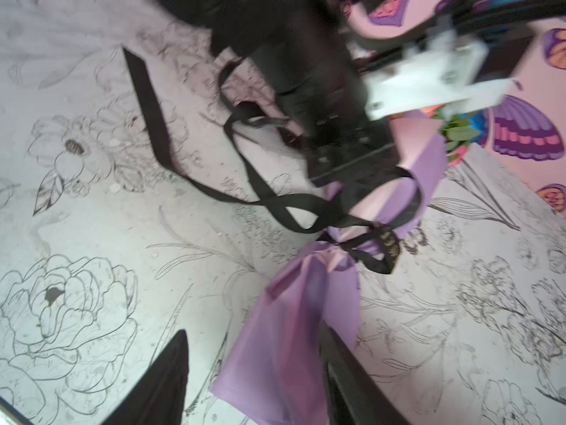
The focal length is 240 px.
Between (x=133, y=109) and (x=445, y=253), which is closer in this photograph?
(x=133, y=109)

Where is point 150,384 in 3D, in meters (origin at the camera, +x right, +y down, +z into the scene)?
(-0.038, 0.046, 0.064)

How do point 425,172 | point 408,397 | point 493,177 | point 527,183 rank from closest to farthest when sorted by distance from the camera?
point 408,397 → point 425,172 → point 493,177 → point 527,183

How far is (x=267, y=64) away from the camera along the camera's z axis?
0.141 m

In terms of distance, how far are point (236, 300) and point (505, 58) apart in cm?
28.2

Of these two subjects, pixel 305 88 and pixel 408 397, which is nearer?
pixel 305 88

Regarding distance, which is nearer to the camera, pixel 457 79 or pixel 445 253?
pixel 457 79

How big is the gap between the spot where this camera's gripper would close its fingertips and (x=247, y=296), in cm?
18.8

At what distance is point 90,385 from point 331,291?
9.53 inches

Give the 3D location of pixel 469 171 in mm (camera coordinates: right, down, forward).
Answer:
(359, -75, 512)

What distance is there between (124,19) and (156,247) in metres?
0.333

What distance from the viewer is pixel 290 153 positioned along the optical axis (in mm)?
363

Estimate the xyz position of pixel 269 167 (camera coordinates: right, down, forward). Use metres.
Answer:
(-0.022, -0.060, 0.342)

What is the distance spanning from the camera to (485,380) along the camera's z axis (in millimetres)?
366

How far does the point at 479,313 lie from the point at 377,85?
1.277 ft

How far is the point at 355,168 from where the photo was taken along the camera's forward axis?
0.606ft

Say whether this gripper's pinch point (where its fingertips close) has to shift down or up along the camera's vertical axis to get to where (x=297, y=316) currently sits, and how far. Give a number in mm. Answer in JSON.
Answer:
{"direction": "down", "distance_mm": 38}

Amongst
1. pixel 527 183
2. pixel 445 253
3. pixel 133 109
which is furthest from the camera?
pixel 527 183

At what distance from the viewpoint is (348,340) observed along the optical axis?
0.238m

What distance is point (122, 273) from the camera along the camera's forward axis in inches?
9.16

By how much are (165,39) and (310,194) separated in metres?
0.315

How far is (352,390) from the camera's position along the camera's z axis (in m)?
0.071

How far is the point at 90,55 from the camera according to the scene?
291 millimetres

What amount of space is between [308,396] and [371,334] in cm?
14.3

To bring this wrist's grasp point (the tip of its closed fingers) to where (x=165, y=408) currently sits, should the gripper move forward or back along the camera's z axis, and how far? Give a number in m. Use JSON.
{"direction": "back", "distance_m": 0.025}

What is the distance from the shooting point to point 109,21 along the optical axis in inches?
12.48

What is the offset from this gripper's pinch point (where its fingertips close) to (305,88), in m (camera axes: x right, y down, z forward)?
(0.026, -0.123, 0.059)
